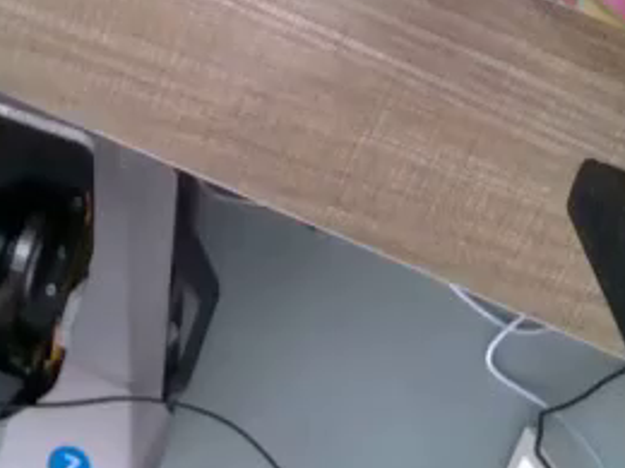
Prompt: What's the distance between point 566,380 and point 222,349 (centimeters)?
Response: ~44.4 centimeters

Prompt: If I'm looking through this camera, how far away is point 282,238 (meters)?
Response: That's 1.031 meters.

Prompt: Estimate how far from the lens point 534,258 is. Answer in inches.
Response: Maybe 11.9 inches.

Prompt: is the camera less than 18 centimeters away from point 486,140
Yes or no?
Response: no

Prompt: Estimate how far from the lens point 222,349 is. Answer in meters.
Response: I'd say 1.046 meters.

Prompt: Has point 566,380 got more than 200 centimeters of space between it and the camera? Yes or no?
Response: no

